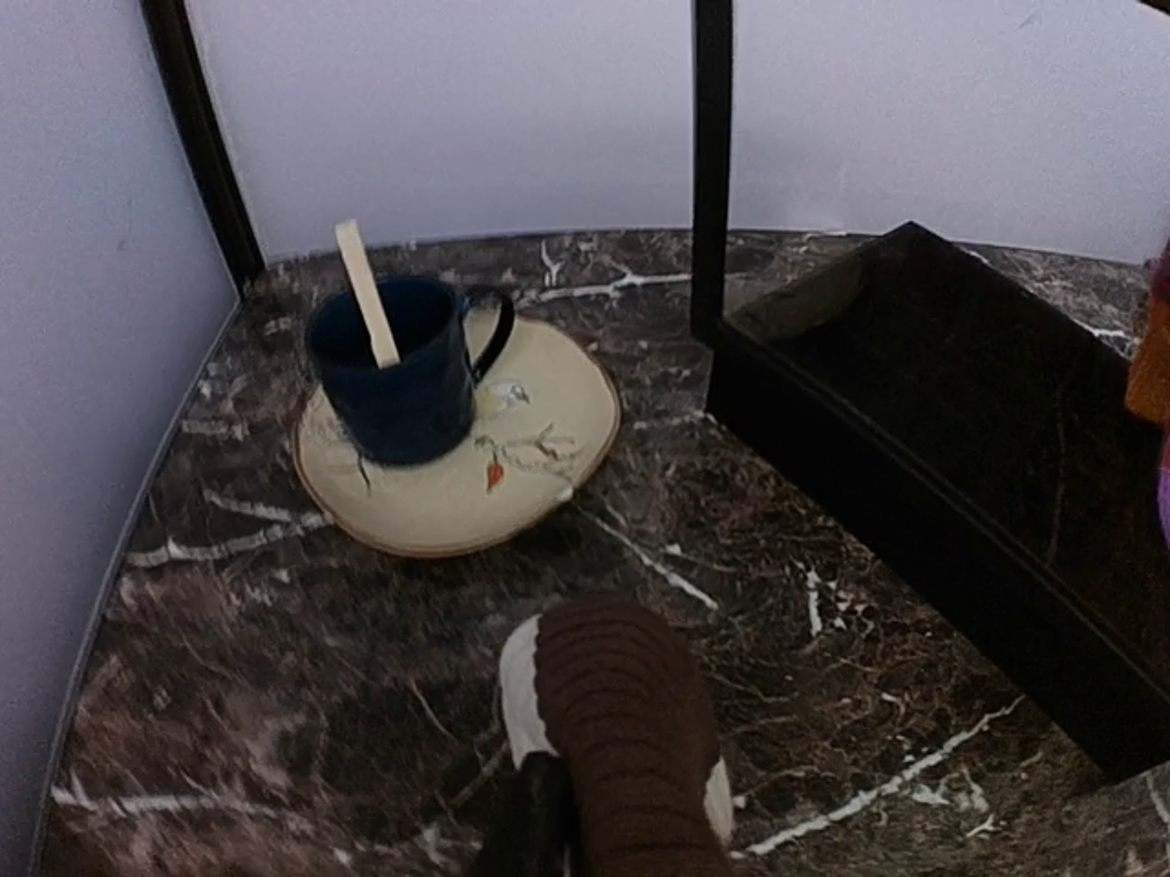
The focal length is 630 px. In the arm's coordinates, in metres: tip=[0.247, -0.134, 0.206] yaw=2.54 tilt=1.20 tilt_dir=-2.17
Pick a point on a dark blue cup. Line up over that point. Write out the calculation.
Dark blue cup: at (393, 375)
Where the gripper would land: (584, 874)
Gap right in the image: about -0.090 m
Gap up in the image: about 0.211 m
Image right, in the arm's axes = (cos(yaw), sin(yaw)) = (cos(2.54), sin(2.54)) = (-0.824, 0.566)
Image up, in the arm's axes = (-sin(yaw), cos(yaw)) = (-0.566, -0.824)
Move = gap right * image right + gap up * image up = -0.090 * (-0.824, 0.566) + 0.211 * (-0.566, -0.824) = (-0.045, -0.225) m
Target = tip + move = (0.247, -0.134) + (-0.045, -0.225) = (0.202, -0.359) m
Length of the move = sqrt((-0.045)^2 + (-0.225)^2) = 0.229 m
Lined up to begin with (within 0.02 m)? 0.229 >= 0.02, so no
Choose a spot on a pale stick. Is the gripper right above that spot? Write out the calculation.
Pale stick: at (366, 293)
Where the gripper would land: (584, 874)
Gap right in the image: about -0.121 m
Gap up in the image: about 0.281 m
Image right, in the arm's axes = (cos(yaw), sin(yaw)) = (cos(2.54), sin(2.54)) = (-0.824, 0.566)
Image up, in the arm's axes = (-sin(yaw), cos(yaw)) = (-0.566, -0.824)
Move = gap right * image right + gap up * image up = -0.121 * (-0.824, 0.566) + 0.281 * (-0.566, -0.824) = (-0.059, -0.300) m
Target = tip + move = (0.247, -0.134) + (-0.059, -0.300) = (0.188, -0.434) m
Length of the move = sqrt((-0.059)^2 + (-0.300)^2) = 0.306 m
Lined up (within 0.02 m)? 0.306 >= 0.02, so no
